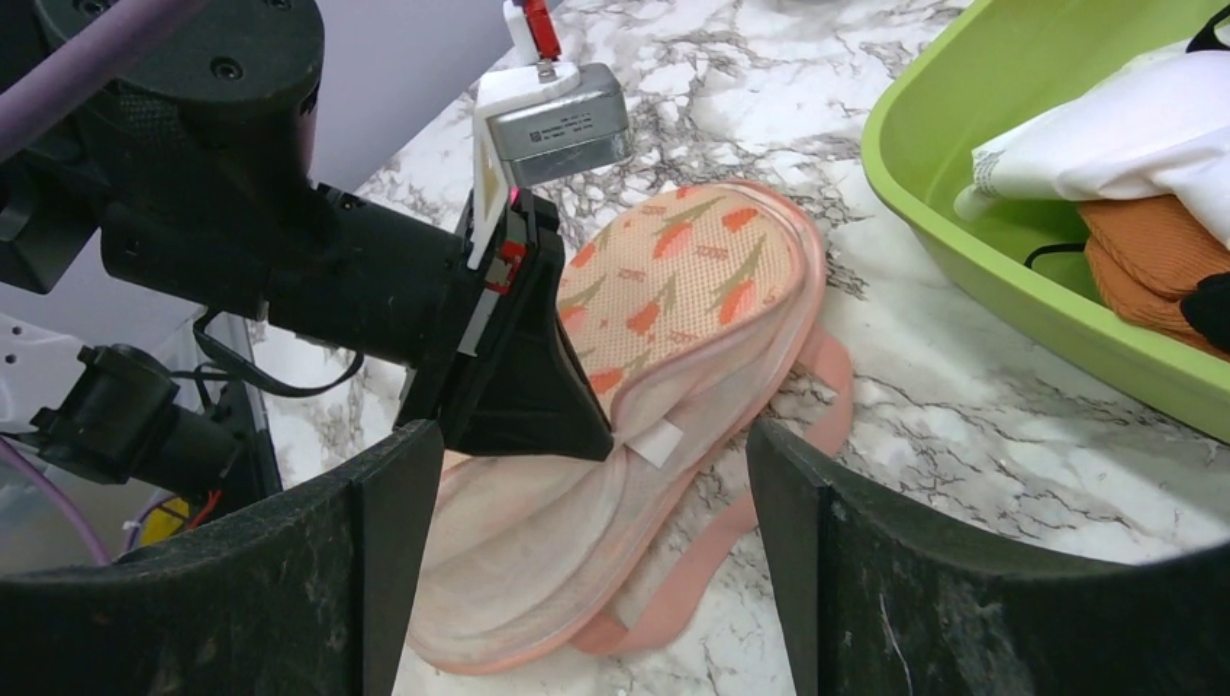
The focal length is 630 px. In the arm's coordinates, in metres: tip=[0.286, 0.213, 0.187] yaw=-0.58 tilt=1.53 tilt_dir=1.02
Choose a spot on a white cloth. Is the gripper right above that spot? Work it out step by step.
White cloth: pixel (1129, 144)
Spot straight below the gripper: (777, 607)
Error right in the picture: about 0.169 m
Error up in the picture: about 0.116 m
Picture right, in the arm's axes = (cos(yaw), sin(yaw)) = (cos(-0.58), sin(-0.58)) = (0.836, -0.548)
Picture up, in the arm's axes = (-sin(yaw), cos(yaw)) = (0.548, 0.836)
Move = error right * picture right + error up * picture up = 0.169 * (0.836, -0.548) + 0.116 * (0.548, 0.836) = (0.205, 0.004) m
Goal = tip + move = (0.286, 0.213) + (0.205, 0.004) = (0.491, 0.217) m
Length of the move = sqrt(0.205^2 + 0.004^2) = 0.205 m
Lined up (within 0.02 m)? 0.205 >= 0.02, so no
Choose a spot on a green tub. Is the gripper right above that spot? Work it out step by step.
Green tub: pixel (1027, 51)
Spot straight below the gripper: (777, 607)
Error right in the picture: about 0.182 m
Error up in the picture: about 0.239 m
Picture right, in the arm's axes = (cos(yaw), sin(yaw)) = (cos(-0.58), sin(-0.58)) = (0.836, -0.548)
Picture up, in the arm's axes = (-sin(yaw), cos(yaw)) = (0.548, 0.836)
Move = error right * picture right + error up * picture up = 0.182 * (0.836, -0.548) + 0.239 * (0.548, 0.836) = (0.283, 0.100) m
Goal = tip + move = (0.286, 0.213) + (0.283, 0.100) = (0.569, 0.313) m
Length of the move = sqrt(0.283^2 + 0.100^2) = 0.300 m
Lined up (within 0.02 m)? 0.300 >= 0.02, so no
